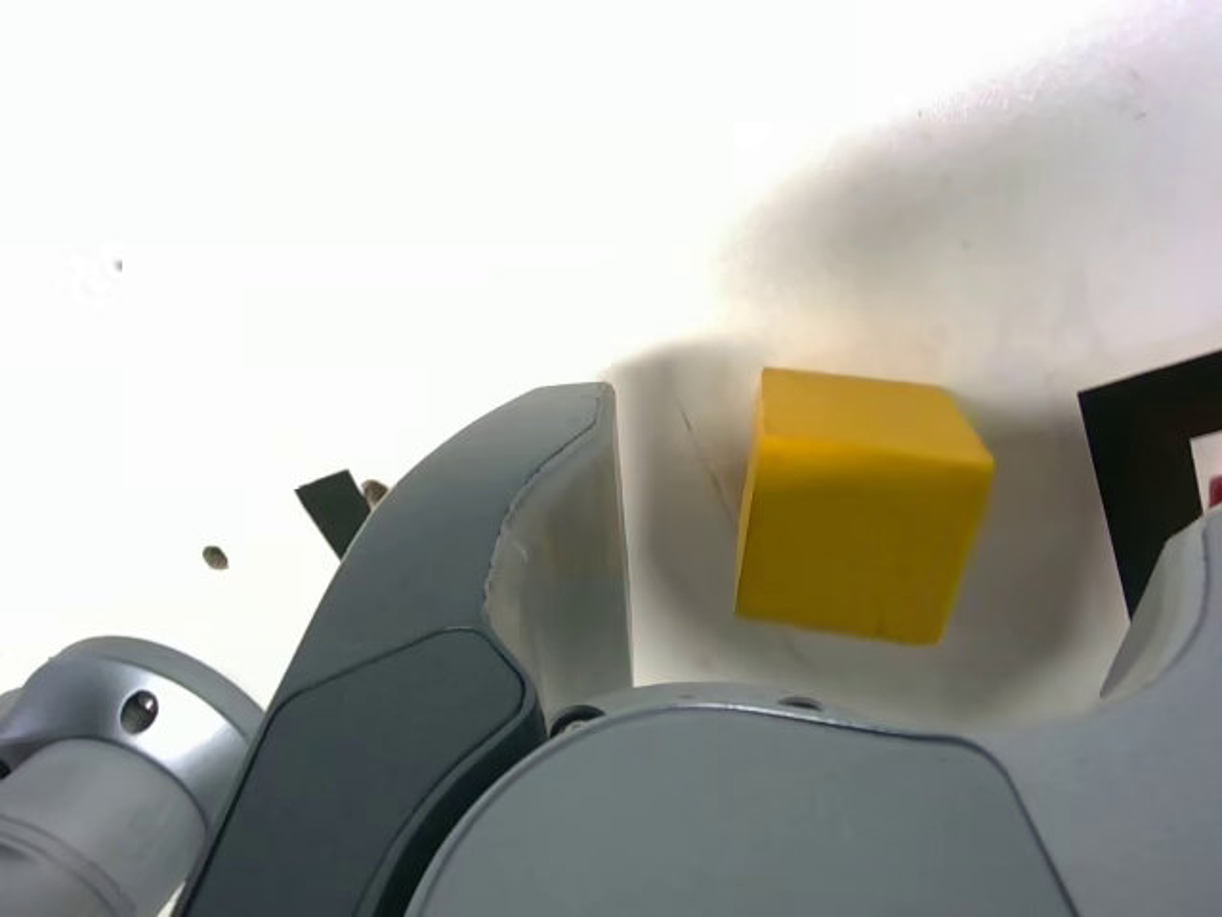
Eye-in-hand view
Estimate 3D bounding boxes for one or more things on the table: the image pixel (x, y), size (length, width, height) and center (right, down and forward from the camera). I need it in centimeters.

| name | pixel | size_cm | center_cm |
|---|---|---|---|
| yellow cube | [863, 499] | [4.1, 4.0, 4.0] | [4.8, 0.7, 15.5] |

